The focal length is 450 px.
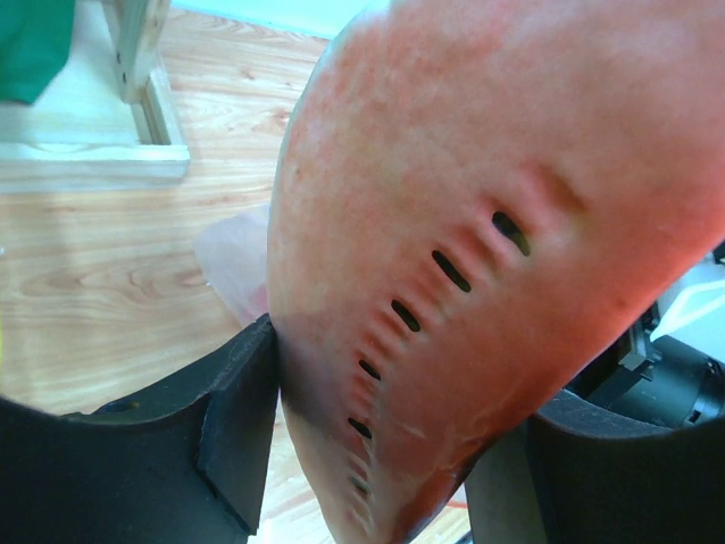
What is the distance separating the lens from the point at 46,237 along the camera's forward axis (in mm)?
376

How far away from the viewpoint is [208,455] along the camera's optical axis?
0.256ft

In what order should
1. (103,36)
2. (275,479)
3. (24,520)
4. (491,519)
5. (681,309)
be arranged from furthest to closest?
(103,36), (275,479), (681,309), (491,519), (24,520)

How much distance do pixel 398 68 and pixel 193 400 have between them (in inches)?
2.65

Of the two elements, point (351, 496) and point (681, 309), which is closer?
point (351, 496)

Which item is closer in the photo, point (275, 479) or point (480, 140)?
point (480, 140)

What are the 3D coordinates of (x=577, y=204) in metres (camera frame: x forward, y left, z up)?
(0.059, -0.029, 0.009)

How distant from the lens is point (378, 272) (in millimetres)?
83

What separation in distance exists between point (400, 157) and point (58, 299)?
1.281 ft

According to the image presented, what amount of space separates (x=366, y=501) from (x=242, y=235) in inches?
16.00

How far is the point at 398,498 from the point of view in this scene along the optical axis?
3.98 inches

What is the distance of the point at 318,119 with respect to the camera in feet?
0.28

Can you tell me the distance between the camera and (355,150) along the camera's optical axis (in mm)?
81

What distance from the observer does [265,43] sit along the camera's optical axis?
23.83 inches

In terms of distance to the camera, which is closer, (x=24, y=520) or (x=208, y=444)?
(x=24, y=520)

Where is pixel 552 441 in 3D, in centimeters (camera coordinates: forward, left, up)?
(6.4, -2.8, -2.5)

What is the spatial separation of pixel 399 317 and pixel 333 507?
0.07m

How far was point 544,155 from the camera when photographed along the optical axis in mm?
60

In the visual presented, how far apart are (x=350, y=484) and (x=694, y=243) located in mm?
93

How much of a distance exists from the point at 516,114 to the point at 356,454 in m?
0.08

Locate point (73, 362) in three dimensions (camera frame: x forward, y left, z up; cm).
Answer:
(35.5, 23.2, -7.3)

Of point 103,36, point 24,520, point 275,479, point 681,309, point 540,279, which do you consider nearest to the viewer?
point 24,520

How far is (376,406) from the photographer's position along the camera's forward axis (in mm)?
92
